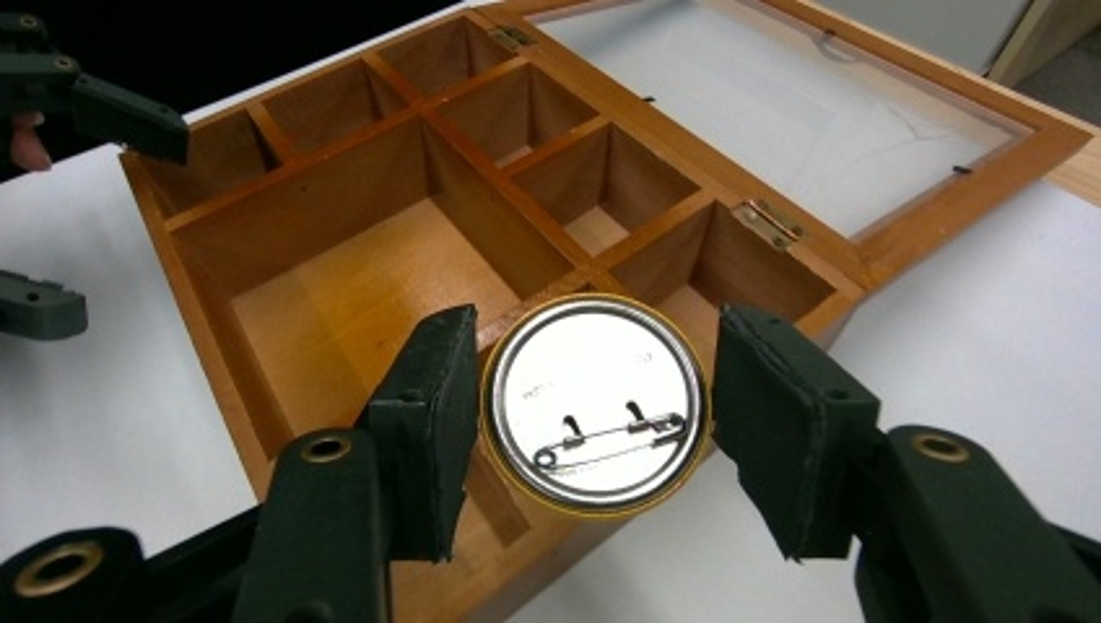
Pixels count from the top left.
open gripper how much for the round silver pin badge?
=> 0.036 meters
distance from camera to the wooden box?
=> 0.256 meters
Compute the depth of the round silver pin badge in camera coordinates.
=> 0.091 meters
